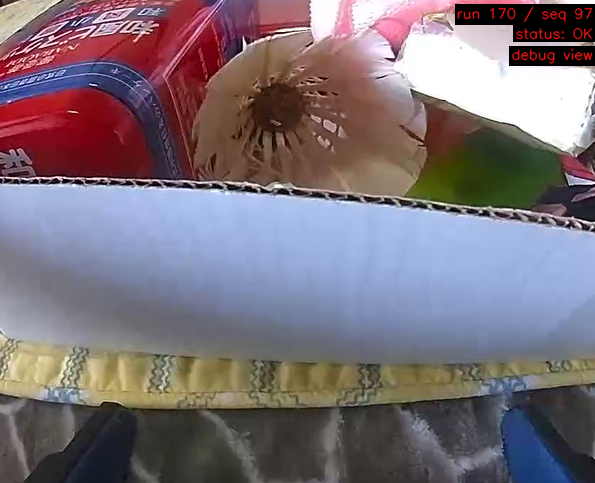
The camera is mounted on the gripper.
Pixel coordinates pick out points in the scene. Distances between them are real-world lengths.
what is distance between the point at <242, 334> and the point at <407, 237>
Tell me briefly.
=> The distance is about 2 inches.
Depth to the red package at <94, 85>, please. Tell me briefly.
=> Close to 3 inches.
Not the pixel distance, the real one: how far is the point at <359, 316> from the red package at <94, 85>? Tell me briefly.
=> 3 inches or so.
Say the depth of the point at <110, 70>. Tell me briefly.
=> Depth: 3 inches.
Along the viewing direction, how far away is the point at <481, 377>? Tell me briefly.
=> Approximately 4 inches.
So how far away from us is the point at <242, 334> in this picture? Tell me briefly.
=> About 4 inches from the camera.
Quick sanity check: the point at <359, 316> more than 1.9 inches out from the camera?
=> Yes
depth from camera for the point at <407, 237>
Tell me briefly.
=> Estimated at 2 inches.
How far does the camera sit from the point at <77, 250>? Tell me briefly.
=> The depth is 3 inches.
